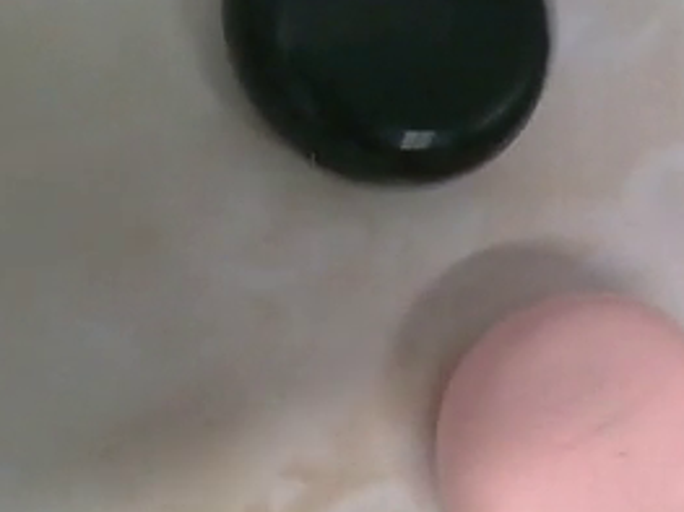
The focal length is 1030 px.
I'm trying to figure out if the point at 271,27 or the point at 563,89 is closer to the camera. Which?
the point at 271,27
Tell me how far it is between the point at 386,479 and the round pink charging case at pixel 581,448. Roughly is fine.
3 cm
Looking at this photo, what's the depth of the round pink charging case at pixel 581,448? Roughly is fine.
15 cm
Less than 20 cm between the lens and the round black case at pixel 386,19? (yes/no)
yes
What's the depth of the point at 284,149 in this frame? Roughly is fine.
16 cm
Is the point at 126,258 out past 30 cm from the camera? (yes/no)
no
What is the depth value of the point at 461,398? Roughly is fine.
15 cm
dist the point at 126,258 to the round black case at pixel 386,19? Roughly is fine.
5 cm
